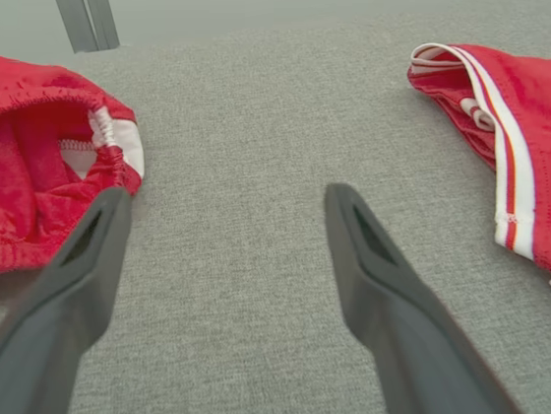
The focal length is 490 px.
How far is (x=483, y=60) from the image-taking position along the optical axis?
286 millimetres

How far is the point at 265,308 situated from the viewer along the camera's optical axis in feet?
0.709

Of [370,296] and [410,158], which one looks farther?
[410,158]

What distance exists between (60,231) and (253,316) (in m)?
0.100

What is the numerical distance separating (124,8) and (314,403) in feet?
2.129

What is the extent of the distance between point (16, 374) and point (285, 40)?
1.261 feet

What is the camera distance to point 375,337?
0.281 feet

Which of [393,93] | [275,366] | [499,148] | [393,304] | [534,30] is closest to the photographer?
[393,304]

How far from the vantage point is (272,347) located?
20.5 centimetres

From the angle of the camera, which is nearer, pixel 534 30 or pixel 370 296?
pixel 370 296

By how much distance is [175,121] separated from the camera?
0.313 m

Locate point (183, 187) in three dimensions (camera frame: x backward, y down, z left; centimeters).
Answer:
(-26.6, -1.0, 5.1)

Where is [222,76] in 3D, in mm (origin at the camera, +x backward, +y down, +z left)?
(-358, -98, 39)

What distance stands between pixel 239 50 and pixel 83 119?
188 mm

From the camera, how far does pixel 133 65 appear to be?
0.389 m

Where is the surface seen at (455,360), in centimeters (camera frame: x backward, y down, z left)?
(-7.4, 2.1, -2.5)

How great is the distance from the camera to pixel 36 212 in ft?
0.741

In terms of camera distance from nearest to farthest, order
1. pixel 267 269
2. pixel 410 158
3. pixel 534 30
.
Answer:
pixel 267 269, pixel 410 158, pixel 534 30

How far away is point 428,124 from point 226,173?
0.415 feet

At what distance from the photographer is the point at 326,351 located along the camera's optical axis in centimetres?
20.4

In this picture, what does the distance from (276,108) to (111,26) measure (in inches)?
19.22

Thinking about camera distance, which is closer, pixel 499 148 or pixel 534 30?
pixel 499 148

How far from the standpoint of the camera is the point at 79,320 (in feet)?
0.259
